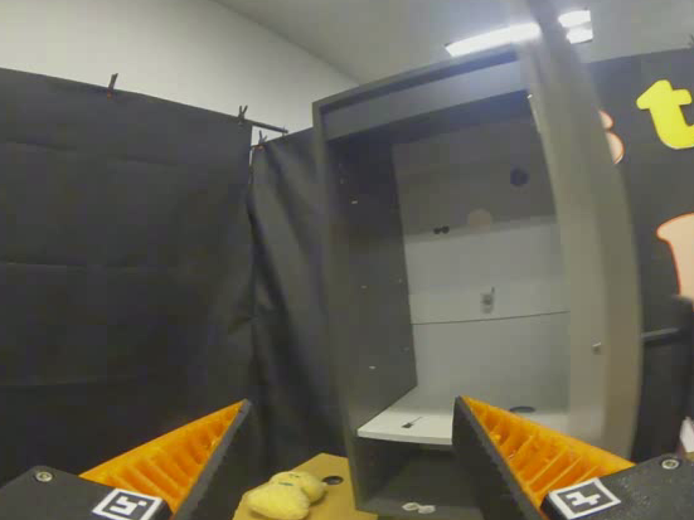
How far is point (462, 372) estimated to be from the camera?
2.477ft

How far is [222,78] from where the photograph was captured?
1723 millimetres

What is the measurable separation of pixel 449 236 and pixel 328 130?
334 millimetres

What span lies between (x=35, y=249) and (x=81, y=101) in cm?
58.1

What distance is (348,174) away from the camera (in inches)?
27.08

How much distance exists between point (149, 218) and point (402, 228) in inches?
31.82

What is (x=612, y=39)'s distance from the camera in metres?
2.062

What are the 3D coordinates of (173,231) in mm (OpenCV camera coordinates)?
(-555, -98, 1235)

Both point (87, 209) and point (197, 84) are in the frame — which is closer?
point (87, 209)

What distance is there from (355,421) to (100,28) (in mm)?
1787

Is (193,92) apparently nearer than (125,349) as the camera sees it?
No

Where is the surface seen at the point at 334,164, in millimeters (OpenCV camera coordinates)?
(-21, -178, 656)

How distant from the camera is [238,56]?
185.1 centimetres

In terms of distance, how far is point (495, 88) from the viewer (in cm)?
51.9

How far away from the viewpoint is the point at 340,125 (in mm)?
637

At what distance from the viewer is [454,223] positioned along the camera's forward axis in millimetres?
789

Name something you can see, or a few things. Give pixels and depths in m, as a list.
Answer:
- light shelf (413, 421): 0.632 m
- yellow soft toy (286, 495): 0.739 m

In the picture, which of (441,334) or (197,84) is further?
(197,84)
